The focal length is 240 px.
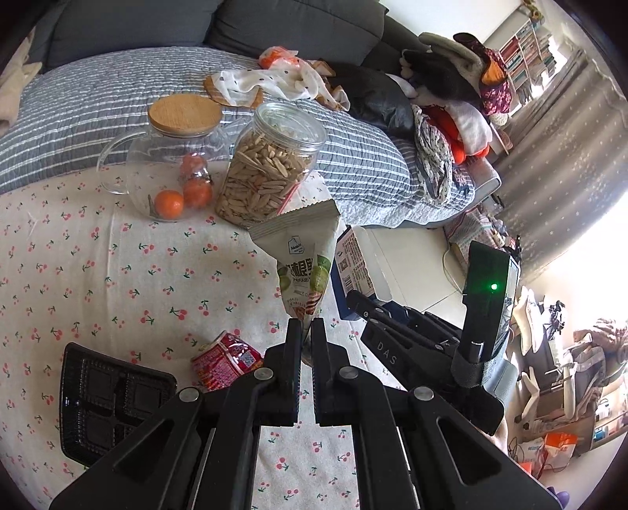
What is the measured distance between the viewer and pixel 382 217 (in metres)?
0.73

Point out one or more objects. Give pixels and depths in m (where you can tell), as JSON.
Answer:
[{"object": "cherry-print tablecloth", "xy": [118, 267], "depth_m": 0.203}, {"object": "crushed red can", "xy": [224, 363], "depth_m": 0.187}, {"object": "nut snack packet", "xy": [302, 259], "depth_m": 0.124}, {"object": "black plastic tray", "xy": [106, 396]}]

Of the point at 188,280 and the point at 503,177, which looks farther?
the point at 503,177

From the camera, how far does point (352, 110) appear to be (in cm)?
54.8

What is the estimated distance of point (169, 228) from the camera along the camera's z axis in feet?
0.83

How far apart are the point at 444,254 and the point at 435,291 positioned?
33.9 centimetres

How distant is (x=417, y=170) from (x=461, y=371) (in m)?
0.68

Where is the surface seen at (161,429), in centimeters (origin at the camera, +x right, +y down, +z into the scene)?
(-4.3, 4.8, 4.9)

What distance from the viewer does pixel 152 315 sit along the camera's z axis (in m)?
0.20

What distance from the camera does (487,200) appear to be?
1.17 metres

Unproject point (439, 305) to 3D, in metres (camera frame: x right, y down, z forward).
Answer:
(0.614, 0.188, 0.991)

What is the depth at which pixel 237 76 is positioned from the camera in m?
0.34

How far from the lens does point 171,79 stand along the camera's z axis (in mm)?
296

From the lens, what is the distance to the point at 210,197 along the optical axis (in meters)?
0.28

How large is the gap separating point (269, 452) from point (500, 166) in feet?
8.59

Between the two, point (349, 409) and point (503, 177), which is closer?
point (349, 409)

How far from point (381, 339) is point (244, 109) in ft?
1.28

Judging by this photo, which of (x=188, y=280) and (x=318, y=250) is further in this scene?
(x=188, y=280)
